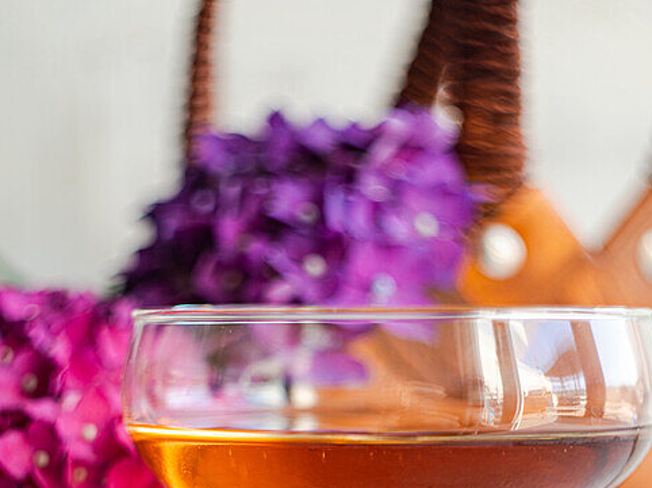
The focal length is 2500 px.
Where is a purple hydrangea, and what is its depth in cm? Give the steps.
Position in the image: (310, 215)
Edge pixels: (126, 269), (474, 192)
Apparent size = √((474 - 126)² + (269 - 192)²) = 356 px
Real size ≈ 7.7 cm
Depth = focal length × real size / apparent size = 2500 × 7.7 / 356 = 54.1 cm
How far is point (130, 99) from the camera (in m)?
0.690
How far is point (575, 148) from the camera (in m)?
0.706
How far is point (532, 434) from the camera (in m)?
0.454
